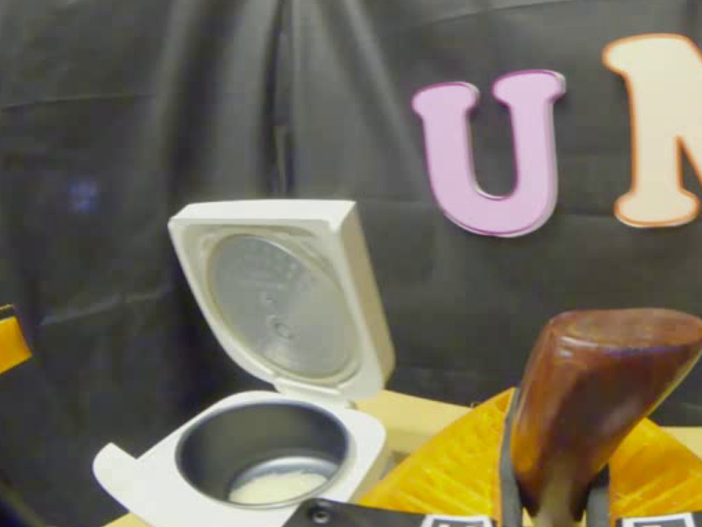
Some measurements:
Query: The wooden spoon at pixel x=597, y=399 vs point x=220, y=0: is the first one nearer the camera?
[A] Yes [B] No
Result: [A]
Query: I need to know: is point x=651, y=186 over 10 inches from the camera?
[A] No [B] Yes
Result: [B]
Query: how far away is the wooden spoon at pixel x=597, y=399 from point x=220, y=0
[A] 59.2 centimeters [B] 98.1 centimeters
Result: [B]
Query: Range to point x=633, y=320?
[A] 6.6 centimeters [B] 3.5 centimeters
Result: [A]
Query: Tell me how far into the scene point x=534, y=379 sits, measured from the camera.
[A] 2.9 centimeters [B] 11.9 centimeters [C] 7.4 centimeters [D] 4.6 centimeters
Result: [C]
